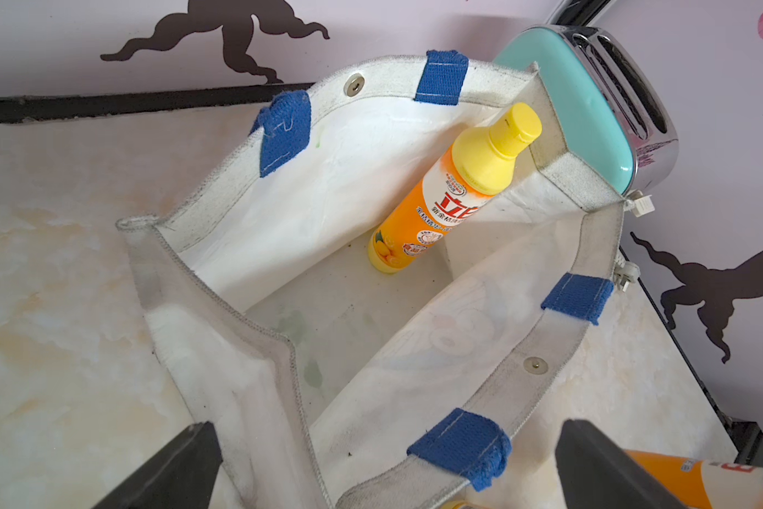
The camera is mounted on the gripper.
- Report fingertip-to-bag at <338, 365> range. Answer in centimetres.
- Around 30.1 cm to the bag.
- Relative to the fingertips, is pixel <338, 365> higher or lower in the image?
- In the image, pixel <338, 365> appears higher than the fingertips.
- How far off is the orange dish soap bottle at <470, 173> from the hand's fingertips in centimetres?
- Distance is 22.2 cm.
